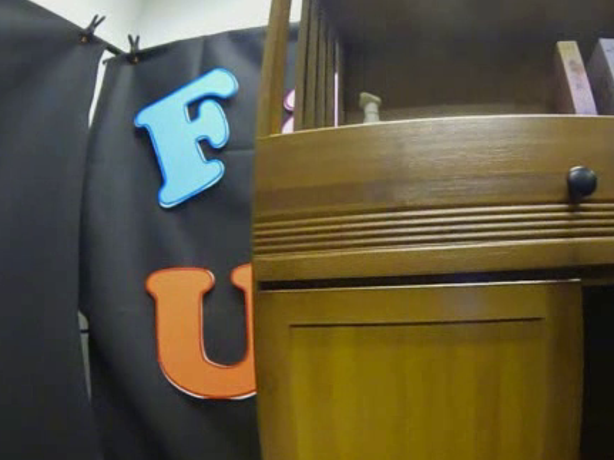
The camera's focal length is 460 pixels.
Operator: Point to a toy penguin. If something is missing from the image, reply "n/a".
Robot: n/a
